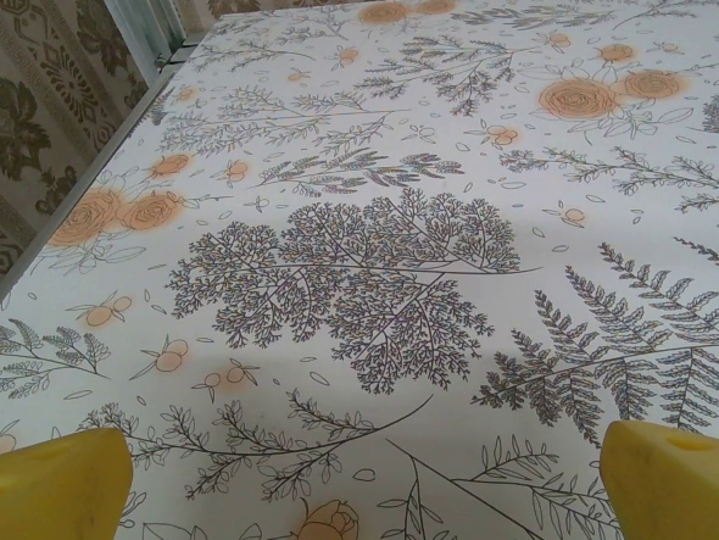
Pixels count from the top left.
I'd like the distance from the camera to the surface at (659, 296). Report lengths in centimeters. Leave out the unit. 17.7
Is the separation between the surface at (279, 495) and the camera under 20 centimetres? yes
What distance separates the surface at (102, 54) from the camera (centimeters)? Leave out the unit. 39.5
Which one is deeper in the image, the surface at (433, 84) or the surface at (266, 37)? surface at (266, 37)
Relative to the camera, is the surface at (464, 189) farther off than the surface at (541, 327)? yes
